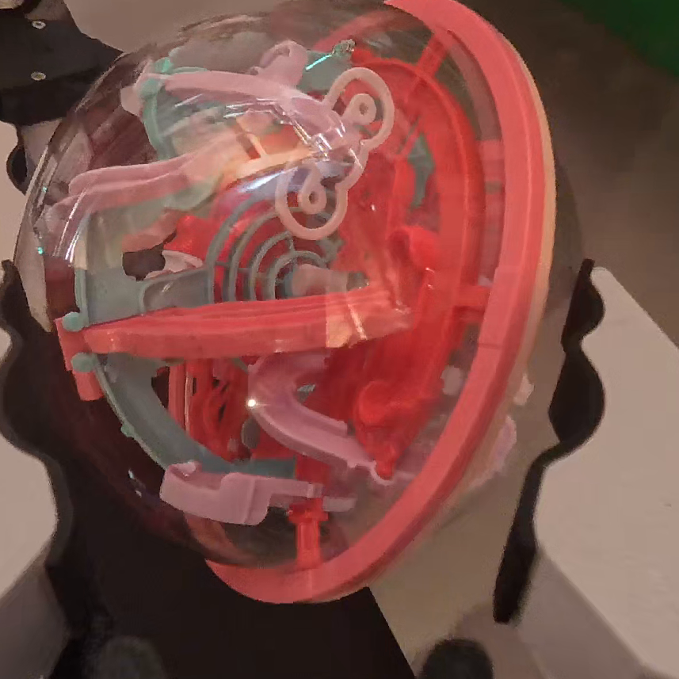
Tell me how far into the scene the spot at (554, 455) sits, measured from the camera.
Answer: ~9.0 cm
Work out how far the spot at (125, 276) is from the spot at (608, 436).
Answer: ~9.5 cm
Using depth, how far is the spot at (554, 455) from the spot at (441, 390)?
Answer: ~3.1 cm
quick q: the spot at (125, 276) farther from cam than the spot at (608, 436)?
Answer: Yes
Along the viewing direction, how far away is the spot at (543, 555)?
Answer: ~7.2 cm
